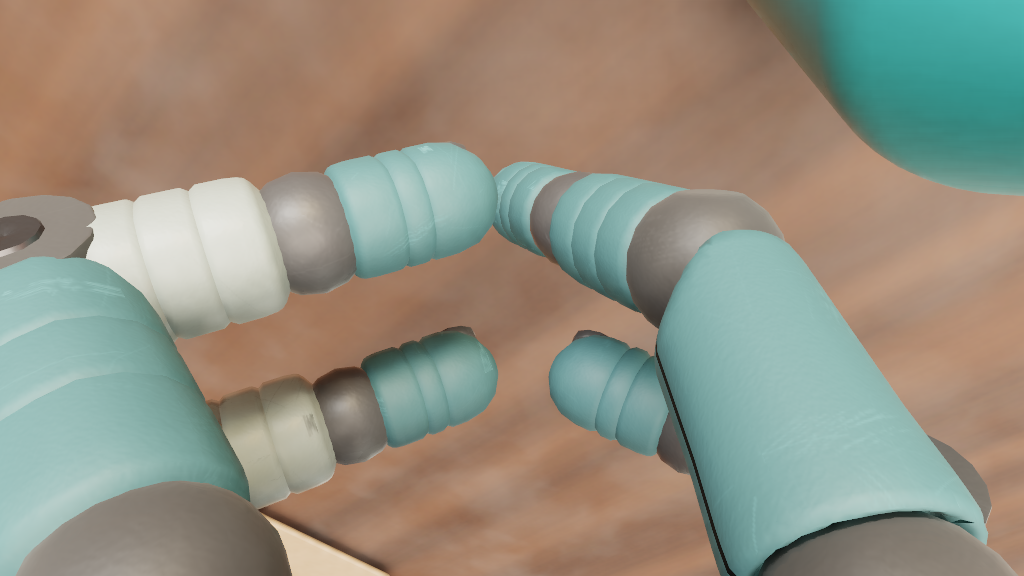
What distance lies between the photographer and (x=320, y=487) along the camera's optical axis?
270mm

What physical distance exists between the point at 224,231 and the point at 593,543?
0.845 ft

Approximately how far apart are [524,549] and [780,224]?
0.191 metres

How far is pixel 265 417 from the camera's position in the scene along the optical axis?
0.099m

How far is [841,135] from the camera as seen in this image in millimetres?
164

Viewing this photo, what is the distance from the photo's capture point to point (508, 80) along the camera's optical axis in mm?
157

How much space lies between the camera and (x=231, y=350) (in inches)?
8.65

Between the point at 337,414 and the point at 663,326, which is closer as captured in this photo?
the point at 663,326

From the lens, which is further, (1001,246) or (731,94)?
(1001,246)

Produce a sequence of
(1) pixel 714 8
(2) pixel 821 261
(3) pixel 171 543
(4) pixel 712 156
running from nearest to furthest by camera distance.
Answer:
(3) pixel 171 543 < (1) pixel 714 8 < (4) pixel 712 156 < (2) pixel 821 261

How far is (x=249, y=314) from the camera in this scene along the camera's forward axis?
0.080 metres

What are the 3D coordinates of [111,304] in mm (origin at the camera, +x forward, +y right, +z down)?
(64, -39, 2)

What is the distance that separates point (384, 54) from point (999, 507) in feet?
0.952

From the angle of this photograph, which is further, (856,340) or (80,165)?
(80,165)

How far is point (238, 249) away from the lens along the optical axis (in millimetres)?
75

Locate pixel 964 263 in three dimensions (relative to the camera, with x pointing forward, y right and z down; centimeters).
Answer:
(18.8, 13.0, -0.7)

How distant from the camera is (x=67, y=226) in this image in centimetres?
7.1

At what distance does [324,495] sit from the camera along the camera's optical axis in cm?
27.4

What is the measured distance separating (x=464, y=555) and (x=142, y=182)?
211mm

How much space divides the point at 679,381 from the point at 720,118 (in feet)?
0.381

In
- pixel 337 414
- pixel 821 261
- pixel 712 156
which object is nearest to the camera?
pixel 337 414

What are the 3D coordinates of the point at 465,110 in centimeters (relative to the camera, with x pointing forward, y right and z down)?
(16.3, -1.2, -4.4)

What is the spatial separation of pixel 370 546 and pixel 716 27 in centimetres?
25.8
